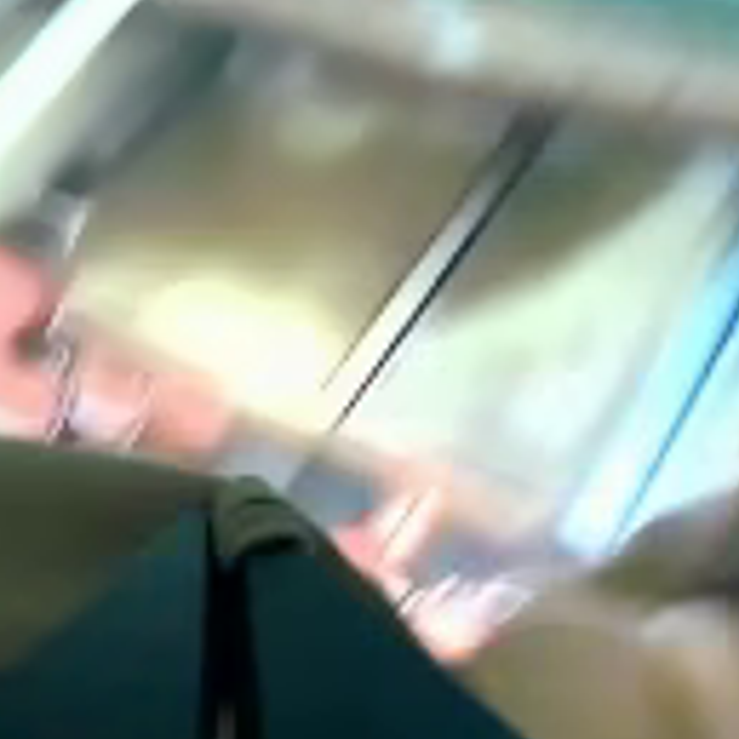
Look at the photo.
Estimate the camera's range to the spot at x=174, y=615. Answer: about 127 millimeters
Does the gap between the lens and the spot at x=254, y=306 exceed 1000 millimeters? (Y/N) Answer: N
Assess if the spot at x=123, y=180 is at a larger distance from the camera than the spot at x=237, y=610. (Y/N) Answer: Y
